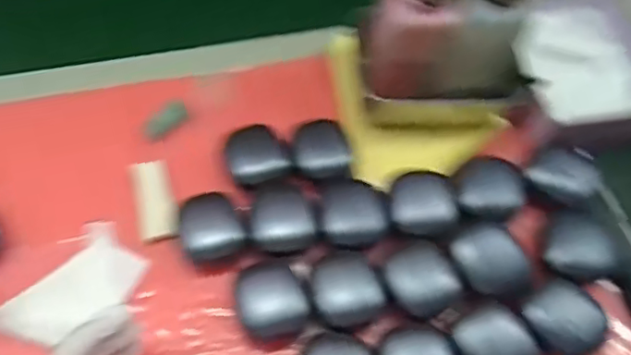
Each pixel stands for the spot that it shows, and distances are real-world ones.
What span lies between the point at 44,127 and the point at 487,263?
363mm

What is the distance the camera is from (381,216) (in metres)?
0.441

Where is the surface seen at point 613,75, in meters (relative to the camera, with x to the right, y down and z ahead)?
(0.243, -0.082, 0.555)

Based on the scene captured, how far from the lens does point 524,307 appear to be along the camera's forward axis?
427mm

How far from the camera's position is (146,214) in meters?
0.434

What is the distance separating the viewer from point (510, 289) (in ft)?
1.392

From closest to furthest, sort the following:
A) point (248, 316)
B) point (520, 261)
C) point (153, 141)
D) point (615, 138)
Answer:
1. point (248, 316)
2. point (520, 261)
3. point (153, 141)
4. point (615, 138)

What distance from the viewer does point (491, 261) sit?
0.433 metres

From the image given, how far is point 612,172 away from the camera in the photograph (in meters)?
0.566

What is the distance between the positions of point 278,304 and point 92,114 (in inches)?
9.50

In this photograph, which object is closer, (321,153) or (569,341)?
(569,341)

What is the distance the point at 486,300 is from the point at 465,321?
0.065ft

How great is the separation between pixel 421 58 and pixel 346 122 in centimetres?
7.7

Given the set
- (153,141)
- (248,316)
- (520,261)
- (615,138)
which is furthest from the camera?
(615,138)

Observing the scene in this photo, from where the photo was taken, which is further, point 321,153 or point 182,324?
point 321,153

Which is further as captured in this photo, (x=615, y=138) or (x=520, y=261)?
(x=615, y=138)

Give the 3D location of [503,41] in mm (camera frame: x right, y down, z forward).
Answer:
(133, -97, 474)

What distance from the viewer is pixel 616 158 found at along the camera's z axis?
562 millimetres

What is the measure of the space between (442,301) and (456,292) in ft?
0.037

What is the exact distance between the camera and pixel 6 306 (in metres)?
0.380

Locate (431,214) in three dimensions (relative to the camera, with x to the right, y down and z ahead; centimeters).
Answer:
(8.2, 3.0, 45.5)

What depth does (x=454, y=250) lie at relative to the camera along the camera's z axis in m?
0.439

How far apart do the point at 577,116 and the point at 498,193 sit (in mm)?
150
